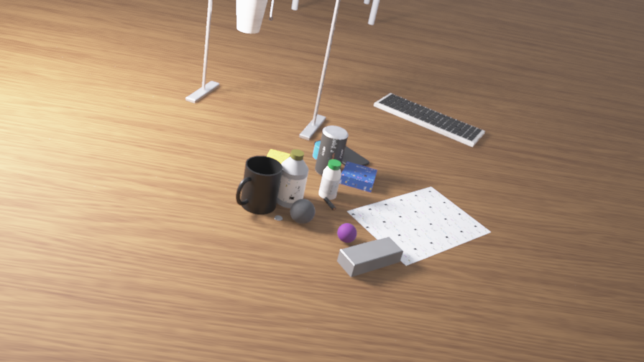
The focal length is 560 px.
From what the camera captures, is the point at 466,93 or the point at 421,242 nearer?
the point at 421,242

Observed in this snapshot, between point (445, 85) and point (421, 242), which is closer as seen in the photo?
point (421, 242)

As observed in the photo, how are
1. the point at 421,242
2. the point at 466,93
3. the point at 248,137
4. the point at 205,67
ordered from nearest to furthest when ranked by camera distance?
the point at 421,242 → the point at 248,137 → the point at 205,67 → the point at 466,93

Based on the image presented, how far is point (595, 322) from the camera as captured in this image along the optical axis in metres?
1.162

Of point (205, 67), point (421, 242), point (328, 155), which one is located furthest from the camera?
point (205, 67)

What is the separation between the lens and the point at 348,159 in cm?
152.9

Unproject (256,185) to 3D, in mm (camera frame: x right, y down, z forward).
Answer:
(-144, 10, 1216)

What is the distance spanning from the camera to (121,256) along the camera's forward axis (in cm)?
106.5

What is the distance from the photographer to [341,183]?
143.0 centimetres

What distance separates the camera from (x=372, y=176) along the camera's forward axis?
1438 millimetres

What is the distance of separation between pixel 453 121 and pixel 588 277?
0.738 metres

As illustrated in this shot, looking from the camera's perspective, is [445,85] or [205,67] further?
[445,85]

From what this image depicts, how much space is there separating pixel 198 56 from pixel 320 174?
80.4 cm

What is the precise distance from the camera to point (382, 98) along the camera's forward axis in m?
1.921

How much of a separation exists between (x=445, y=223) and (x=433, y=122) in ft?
1.809

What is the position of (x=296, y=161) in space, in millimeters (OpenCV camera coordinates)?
(-58, -43, 1254)

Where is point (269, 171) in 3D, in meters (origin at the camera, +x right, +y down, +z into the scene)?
(-0.121, -0.022, 1.286)

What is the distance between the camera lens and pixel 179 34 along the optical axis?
2116mm

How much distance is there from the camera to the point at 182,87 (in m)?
1.735

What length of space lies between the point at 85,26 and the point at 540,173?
5.373 ft

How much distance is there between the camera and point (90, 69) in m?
1.719

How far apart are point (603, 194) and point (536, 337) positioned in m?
0.754

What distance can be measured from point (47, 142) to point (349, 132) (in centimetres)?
82.4
